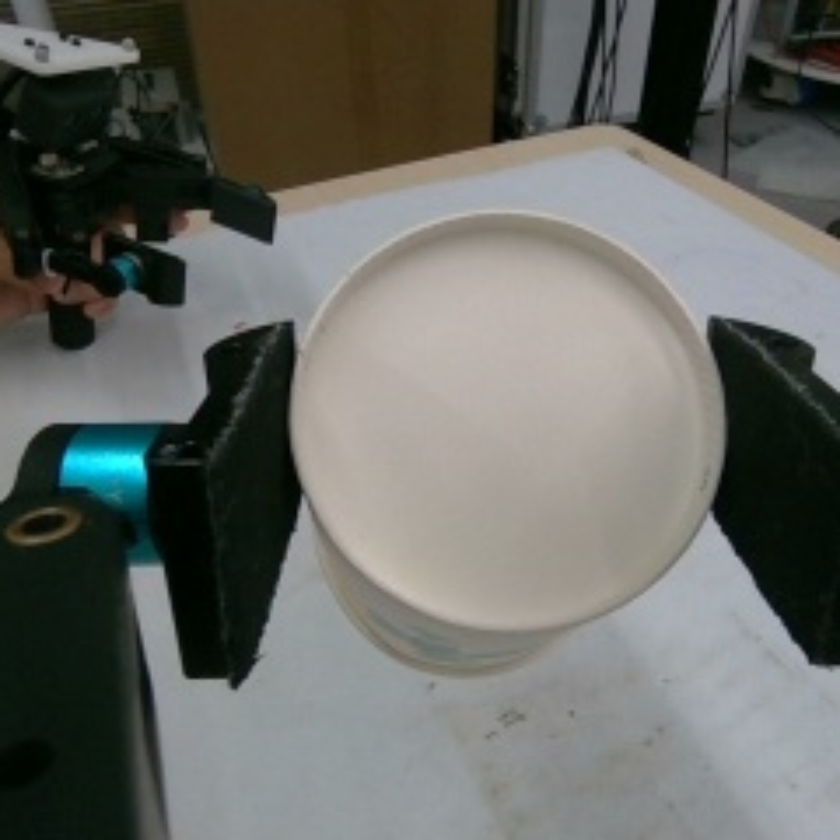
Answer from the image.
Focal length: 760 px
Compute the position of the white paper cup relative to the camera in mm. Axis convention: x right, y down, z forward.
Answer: (9, -2, 98)
